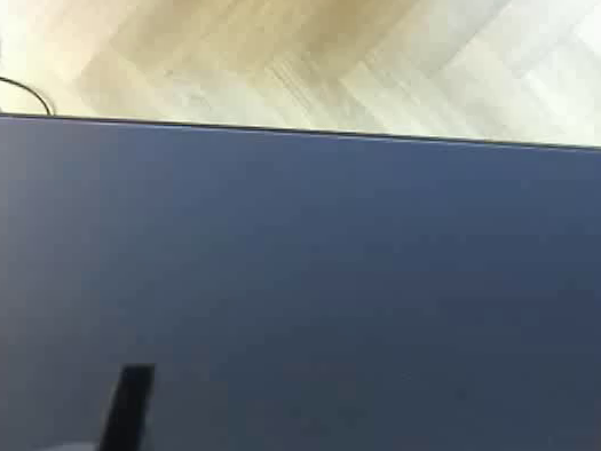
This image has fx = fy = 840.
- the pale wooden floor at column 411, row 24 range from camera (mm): 1349
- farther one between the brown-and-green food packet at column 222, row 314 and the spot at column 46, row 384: no brown-and-green food packet visible
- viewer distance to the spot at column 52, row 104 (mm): 1333
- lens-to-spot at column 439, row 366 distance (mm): 390
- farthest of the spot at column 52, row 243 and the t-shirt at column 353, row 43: not in the image
